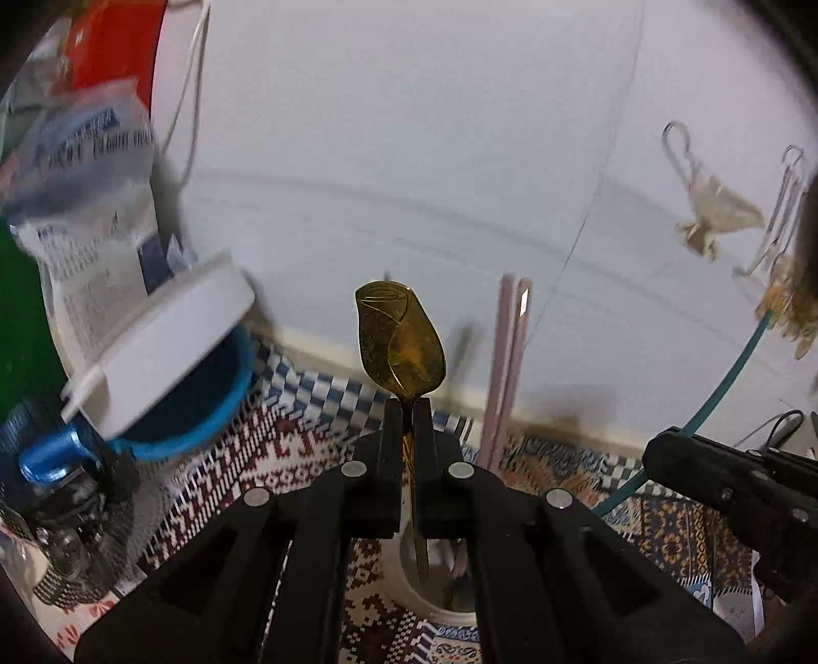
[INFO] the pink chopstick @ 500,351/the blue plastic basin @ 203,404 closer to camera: the pink chopstick
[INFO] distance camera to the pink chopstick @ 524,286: 6.4 inches
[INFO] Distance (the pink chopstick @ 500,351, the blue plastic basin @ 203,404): 9.3 inches
